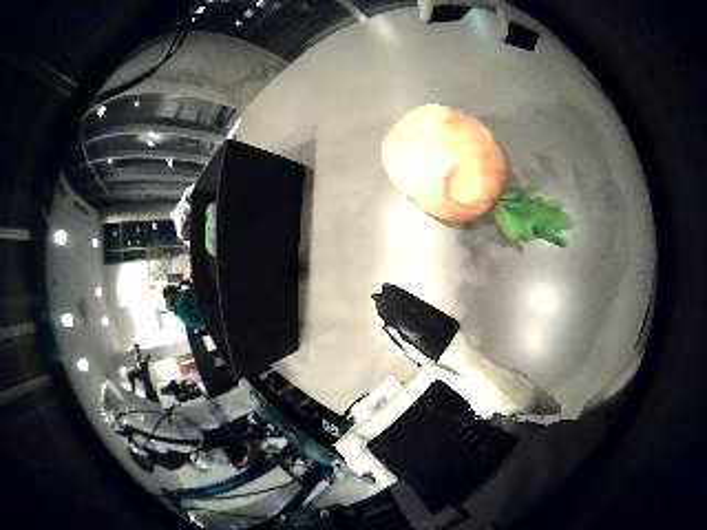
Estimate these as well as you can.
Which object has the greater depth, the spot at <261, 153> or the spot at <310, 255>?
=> spot at <310, 255>
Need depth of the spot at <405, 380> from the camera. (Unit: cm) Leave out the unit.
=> 18.9
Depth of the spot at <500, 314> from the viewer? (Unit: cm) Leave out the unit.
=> 12.8
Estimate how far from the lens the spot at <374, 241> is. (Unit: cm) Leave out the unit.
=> 20.5
